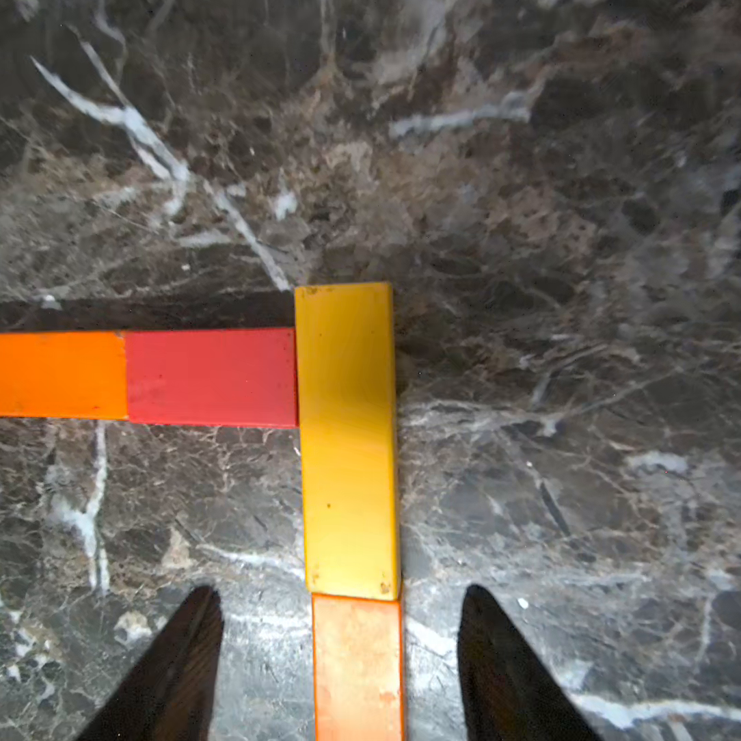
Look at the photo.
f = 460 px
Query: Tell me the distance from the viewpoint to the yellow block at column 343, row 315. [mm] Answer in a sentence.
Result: In camera coordinates, the yellow block at column 343, row 315 has a depth of 140 mm.
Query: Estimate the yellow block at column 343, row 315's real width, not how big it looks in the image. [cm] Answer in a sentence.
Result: The span of the yellow block at column 343, row 315 from edge to edge is 2.9 cm.
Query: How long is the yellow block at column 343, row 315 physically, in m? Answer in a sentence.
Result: Tip to tip, the yellow block at column 343, row 315 measures about 0.090 m.
